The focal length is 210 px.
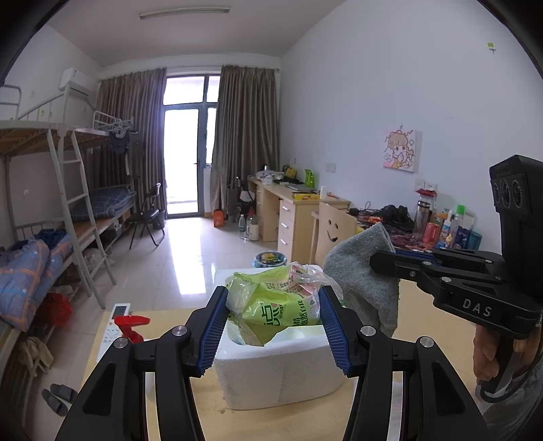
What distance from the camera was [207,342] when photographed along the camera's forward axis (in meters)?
0.07

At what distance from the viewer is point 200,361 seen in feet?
0.21

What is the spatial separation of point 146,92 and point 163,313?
3.69 meters

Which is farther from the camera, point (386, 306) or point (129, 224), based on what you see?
point (129, 224)

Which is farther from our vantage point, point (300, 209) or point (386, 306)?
point (300, 209)

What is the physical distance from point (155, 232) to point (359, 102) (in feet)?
10.11

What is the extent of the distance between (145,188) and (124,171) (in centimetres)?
49.5

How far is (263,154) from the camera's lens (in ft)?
11.24

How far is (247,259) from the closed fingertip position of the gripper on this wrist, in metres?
2.17

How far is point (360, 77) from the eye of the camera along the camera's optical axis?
4.441ft

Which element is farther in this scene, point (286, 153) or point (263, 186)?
point (286, 153)

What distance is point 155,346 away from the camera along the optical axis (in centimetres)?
6.6

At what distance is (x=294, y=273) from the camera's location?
126 millimetres

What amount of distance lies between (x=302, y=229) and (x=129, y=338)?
164.5 centimetres

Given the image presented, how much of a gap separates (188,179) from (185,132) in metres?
0.84

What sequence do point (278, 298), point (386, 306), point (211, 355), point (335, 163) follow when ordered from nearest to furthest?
point (211, 355) < point (278, 298) < point (386, 306) < point (335, 163)

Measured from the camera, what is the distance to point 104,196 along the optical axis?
2.31m

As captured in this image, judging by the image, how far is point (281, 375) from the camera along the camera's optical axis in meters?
0.20

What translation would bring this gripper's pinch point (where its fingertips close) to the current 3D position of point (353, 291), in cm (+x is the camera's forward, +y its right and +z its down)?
(3.7, 7.0, 1.3)

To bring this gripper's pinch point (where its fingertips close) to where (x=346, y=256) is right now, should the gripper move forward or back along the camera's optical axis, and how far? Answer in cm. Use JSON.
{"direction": "forward", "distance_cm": 4.5}

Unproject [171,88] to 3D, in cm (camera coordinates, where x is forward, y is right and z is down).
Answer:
(262.9, -175.7, -257.2)

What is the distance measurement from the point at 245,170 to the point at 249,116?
95.7 cm

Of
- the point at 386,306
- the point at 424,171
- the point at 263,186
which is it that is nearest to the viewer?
the point at 386,306

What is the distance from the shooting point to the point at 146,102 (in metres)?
2.44

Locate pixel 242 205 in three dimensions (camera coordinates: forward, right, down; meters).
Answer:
(3.009, -0.452, -0.449)

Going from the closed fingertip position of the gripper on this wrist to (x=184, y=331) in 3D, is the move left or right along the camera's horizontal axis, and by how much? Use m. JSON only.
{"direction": "left", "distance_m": 0.035}

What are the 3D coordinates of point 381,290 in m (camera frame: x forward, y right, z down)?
(0.154, 0.091, 0.045)
